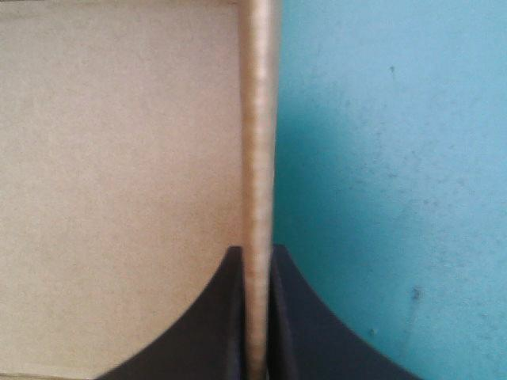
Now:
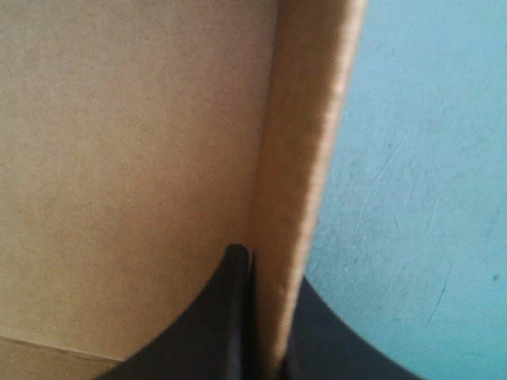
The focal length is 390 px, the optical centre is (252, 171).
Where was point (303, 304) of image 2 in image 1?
on the gripper
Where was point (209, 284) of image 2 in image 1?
on the gripper
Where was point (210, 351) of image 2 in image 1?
on the gripper
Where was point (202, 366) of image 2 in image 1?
on the gripper
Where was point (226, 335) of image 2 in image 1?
on the gripper
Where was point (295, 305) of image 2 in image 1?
on the gripper
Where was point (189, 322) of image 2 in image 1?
on the gripper
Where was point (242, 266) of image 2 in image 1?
on the gripper
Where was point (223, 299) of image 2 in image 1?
on the gripper
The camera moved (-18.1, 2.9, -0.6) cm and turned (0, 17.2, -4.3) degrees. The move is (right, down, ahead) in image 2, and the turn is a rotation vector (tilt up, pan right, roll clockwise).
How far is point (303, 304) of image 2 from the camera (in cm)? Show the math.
In image 1: it moves with the camera, so can't triangulate
Depth by eye ≈ 8.4 cm
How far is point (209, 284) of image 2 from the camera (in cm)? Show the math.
In image 1: it moves with the camera, so can't triangulate
Depth by eye ≈ 9.4 cm
